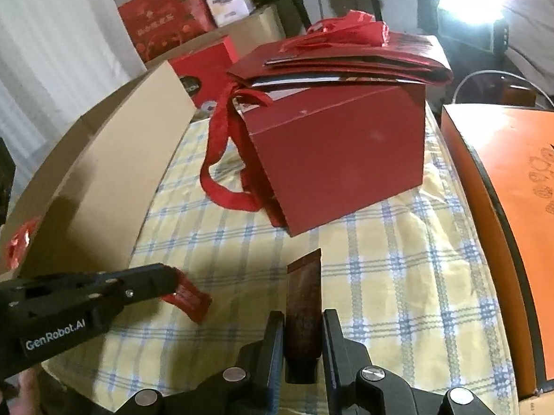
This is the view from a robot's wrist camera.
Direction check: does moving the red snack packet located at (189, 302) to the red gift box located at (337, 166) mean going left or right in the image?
Right
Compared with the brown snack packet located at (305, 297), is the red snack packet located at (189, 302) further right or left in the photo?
Left
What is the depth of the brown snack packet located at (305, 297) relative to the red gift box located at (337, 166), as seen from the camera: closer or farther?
Closer
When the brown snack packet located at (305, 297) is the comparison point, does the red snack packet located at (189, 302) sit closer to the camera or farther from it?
Farther
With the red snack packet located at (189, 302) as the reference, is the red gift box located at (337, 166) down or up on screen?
Up
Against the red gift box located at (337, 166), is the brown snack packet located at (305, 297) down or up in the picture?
Down
